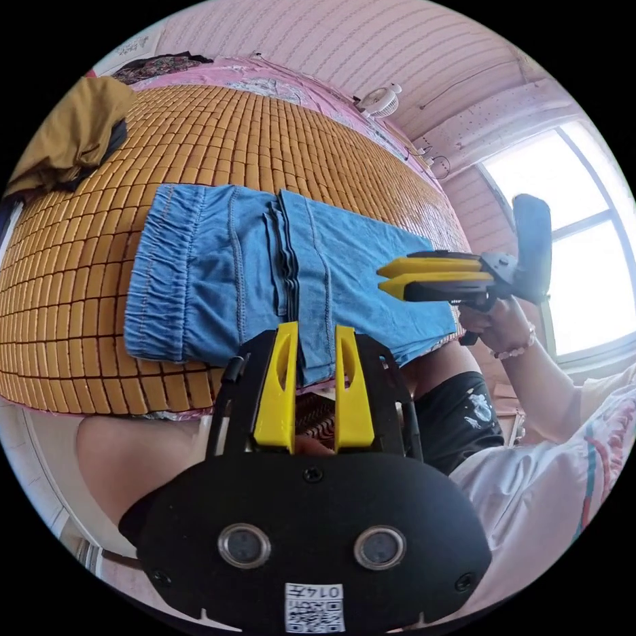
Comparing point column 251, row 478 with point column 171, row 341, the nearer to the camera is point column 251, row 478.
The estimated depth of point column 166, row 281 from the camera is five inches.
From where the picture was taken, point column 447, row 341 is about eighteen inches away.
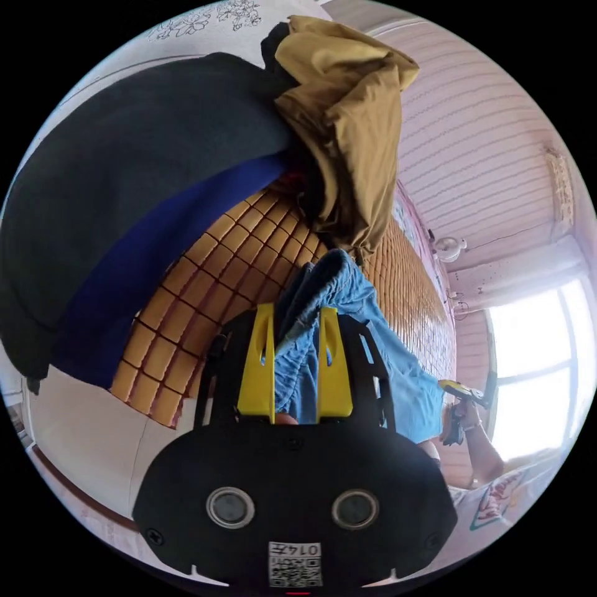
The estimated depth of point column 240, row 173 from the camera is four inches.
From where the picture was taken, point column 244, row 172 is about four inches away.
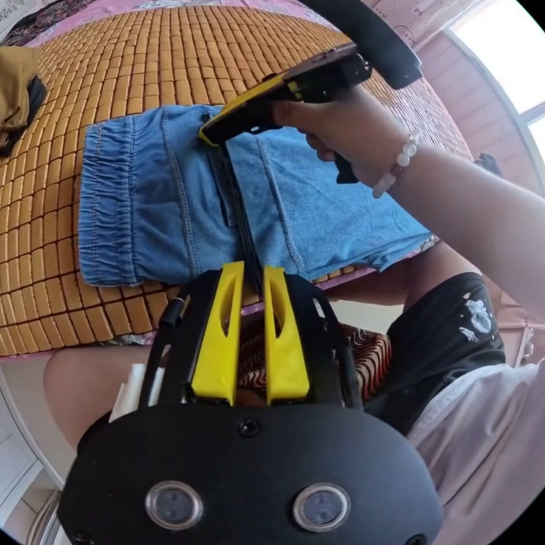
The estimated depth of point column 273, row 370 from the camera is three inches.
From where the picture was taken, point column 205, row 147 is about eight inches away.
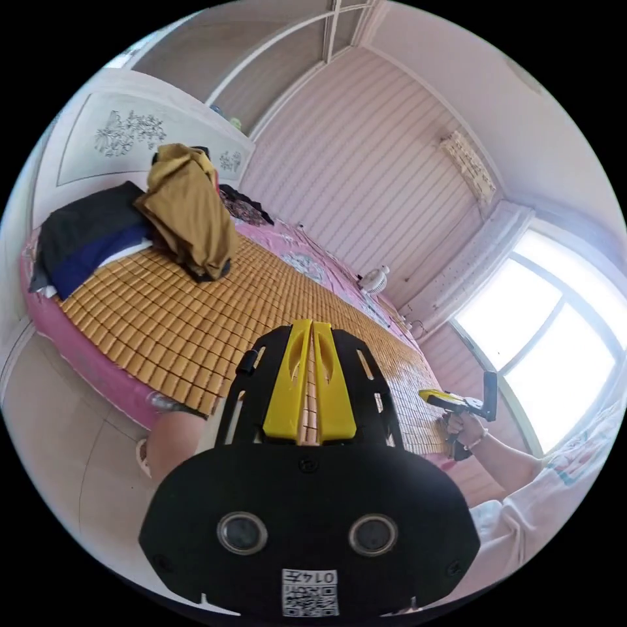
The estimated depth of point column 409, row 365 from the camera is forty inches.
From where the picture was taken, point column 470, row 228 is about sixty-four inches away.
